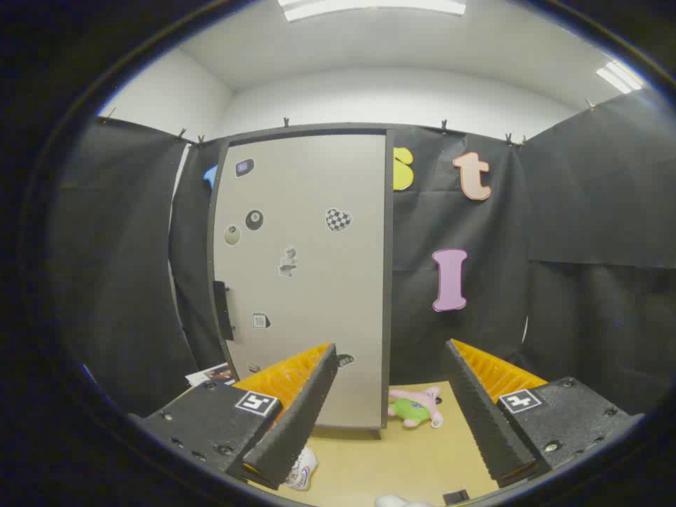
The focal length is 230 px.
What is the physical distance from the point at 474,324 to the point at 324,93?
1.64 m

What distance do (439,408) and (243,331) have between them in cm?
70.5

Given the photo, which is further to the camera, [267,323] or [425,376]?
[425,376]

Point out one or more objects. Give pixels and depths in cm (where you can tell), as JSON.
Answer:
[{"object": "shoe", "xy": [300, 470]}, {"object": "plush toy", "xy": [417, 408], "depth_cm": 52.2}, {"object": "cabinet", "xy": [302, 282], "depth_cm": 42.8}, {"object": "counter", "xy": [390, 460]}]

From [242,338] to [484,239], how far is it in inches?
38.65

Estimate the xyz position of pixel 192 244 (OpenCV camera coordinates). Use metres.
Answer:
(-0.771, -0.060, 1.037)

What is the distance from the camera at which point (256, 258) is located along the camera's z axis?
1.449 ft

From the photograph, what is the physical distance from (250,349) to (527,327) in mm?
1106

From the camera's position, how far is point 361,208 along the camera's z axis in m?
0.41

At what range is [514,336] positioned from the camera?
79.0cm

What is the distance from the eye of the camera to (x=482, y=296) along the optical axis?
85.7 cm

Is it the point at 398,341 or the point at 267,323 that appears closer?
the point at 267,323

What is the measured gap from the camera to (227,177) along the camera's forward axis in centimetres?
45.7

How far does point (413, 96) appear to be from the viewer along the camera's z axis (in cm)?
95.7

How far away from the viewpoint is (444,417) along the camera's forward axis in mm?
513

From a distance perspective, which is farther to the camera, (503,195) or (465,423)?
(503,195)

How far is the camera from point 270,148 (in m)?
0.44

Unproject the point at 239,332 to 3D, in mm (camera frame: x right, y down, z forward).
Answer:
(-227, 193, 456)
